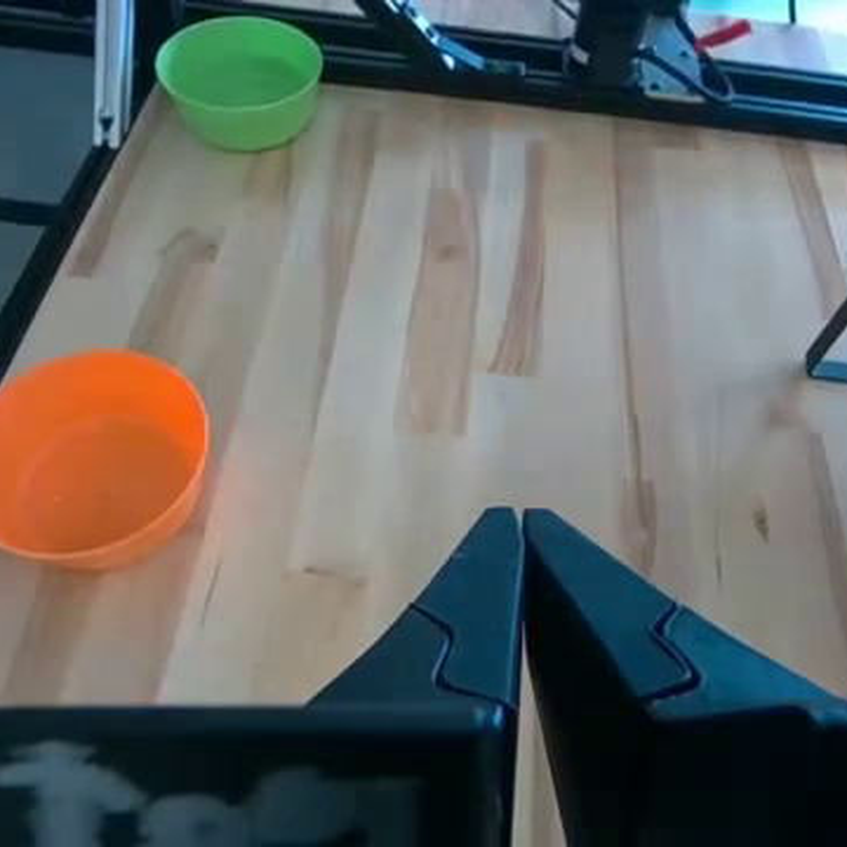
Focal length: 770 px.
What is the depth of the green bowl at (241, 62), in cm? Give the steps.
Actual size ~ 11.6 cm
Opposite edges: (161, 83), (316, 83)
Apparent size = 316 - 161 = 155 px
Distance from the camera = focal length * actual size / apparent size = 770 * 11.6 / 155 = 57.6 cm
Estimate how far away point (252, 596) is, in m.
0.387
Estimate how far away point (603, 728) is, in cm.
7.2
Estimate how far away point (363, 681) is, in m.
0.061
